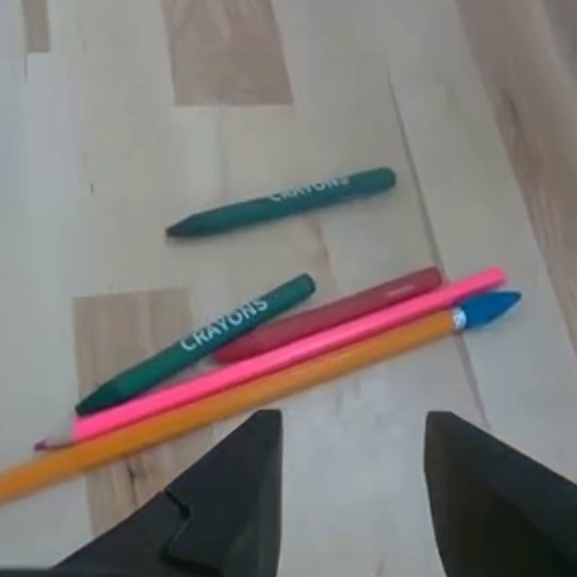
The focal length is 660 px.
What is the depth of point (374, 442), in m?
0.217
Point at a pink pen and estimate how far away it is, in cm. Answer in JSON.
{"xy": [91, 426], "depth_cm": 19.5}
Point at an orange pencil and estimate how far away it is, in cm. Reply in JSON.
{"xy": [63, 463], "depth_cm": 19.1}
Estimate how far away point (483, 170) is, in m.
0.267
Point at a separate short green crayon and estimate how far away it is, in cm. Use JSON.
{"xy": [194, 348], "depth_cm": 20.9}
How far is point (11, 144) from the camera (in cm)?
22.8
